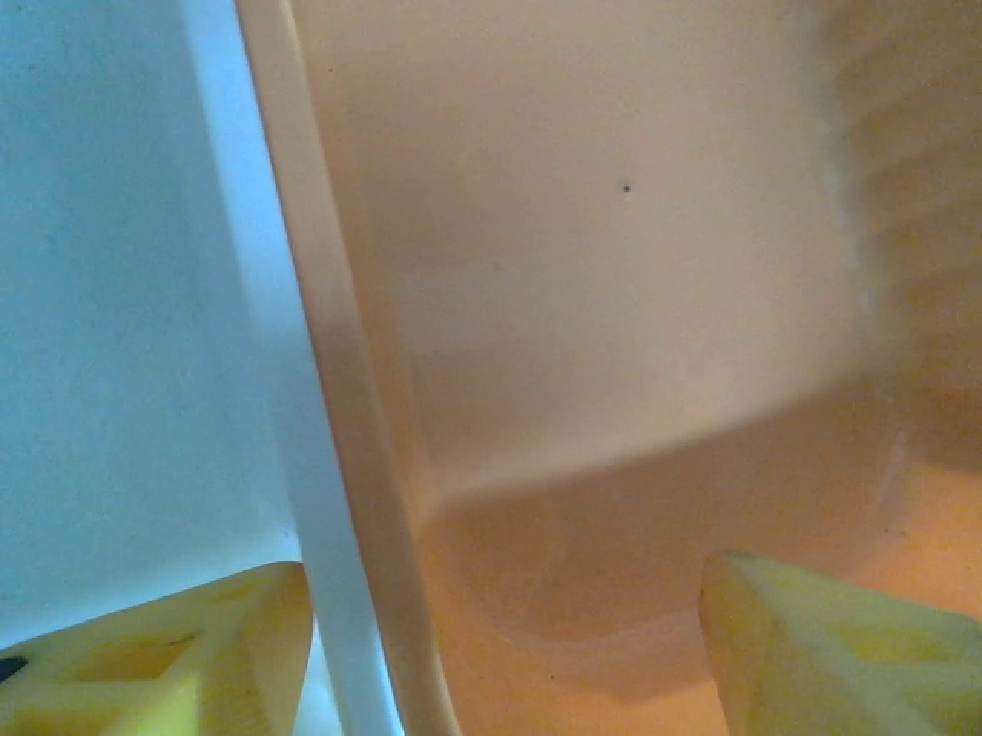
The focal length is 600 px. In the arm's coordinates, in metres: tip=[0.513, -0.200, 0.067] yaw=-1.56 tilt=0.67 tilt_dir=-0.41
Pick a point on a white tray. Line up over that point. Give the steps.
White tray: at (123, 307)
Going straight down, the gripper lands at: (458, 556)
Gap right in the picture ≈ -0.065 m
Gap up in the picture ≈ 0.050 m
Picture right, in the arm's axes = (cos(yaw), sin(yaw)) = (cos(-1.56), sin(-1.56)) = (0.011, -1.000)
Picture up, in the arm's axes = (-sin(yaw), cos(yaw)) = (1.000, 0.011)
Move = gap right * picture right + gap up * picture up = -0.065 * (0.011, -1.000) + 0.050 * (1.000, 0.011) = (0.049, 0.066) m
Target = tip + move = (0.513, -0.200) + (0.049, 0.066) = (0.562, -0.134) m
Distance to move = sqrt(0.049^2 + 0.066^2) = 0.082 m
Lined up before the move (within 0.02 m)? 0.082 >= 0.02, so no
